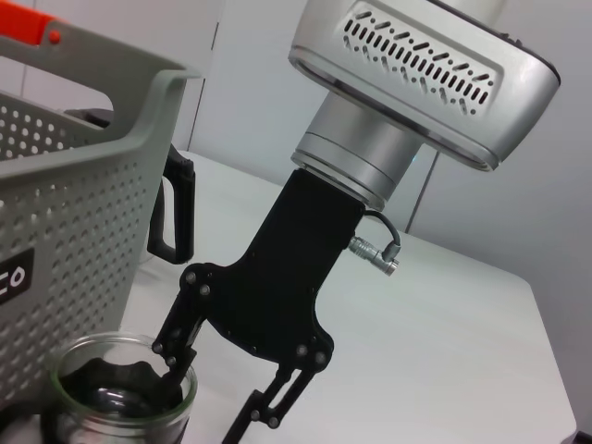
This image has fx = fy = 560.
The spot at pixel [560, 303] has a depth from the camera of 845 millimetres.
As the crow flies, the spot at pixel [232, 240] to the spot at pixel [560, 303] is 522 millimetres.
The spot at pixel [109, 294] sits 340 millimetres from the camera.
